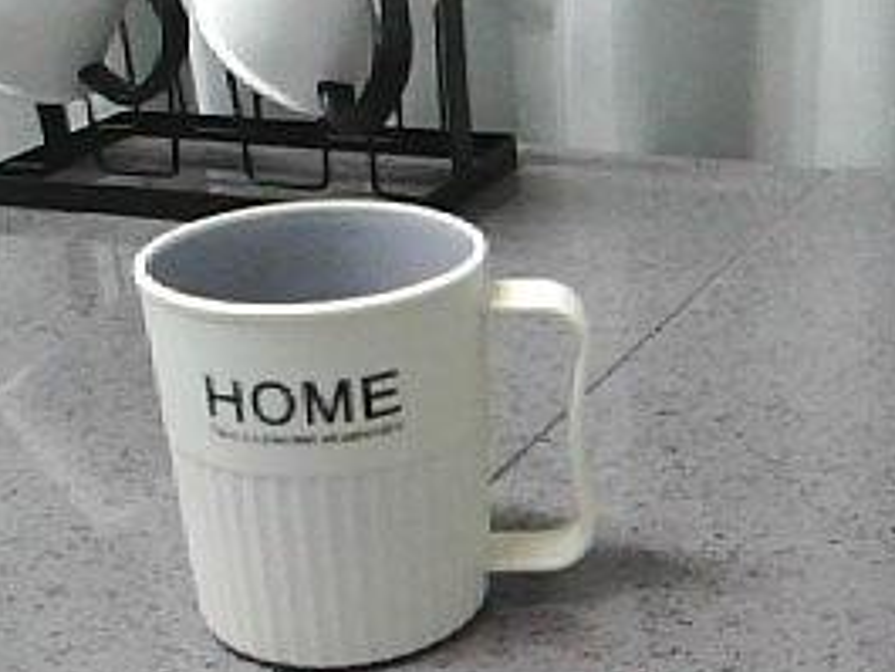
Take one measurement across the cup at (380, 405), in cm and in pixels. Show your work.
Real span ≈ 11.4 cm
Edge pixels: (341, 200), (426, 645)
Apparent span = √((426 − 341)² + (645 − 200)²) = 453 px
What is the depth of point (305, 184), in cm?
76.7
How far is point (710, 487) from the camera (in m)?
0.491
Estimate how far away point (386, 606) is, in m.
0.399
